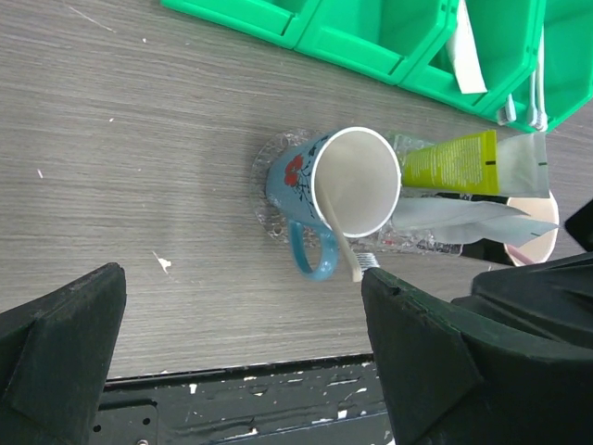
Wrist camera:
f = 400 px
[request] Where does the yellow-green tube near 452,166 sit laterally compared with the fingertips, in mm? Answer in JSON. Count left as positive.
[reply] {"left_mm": -159}
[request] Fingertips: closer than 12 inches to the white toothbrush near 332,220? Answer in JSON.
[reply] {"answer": true}
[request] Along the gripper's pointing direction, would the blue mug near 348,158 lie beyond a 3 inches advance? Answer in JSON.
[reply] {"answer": true}
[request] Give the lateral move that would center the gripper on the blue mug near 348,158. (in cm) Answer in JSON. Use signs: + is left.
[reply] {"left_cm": -8.7}
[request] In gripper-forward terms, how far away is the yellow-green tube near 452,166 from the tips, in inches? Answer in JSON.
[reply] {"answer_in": 5.9}
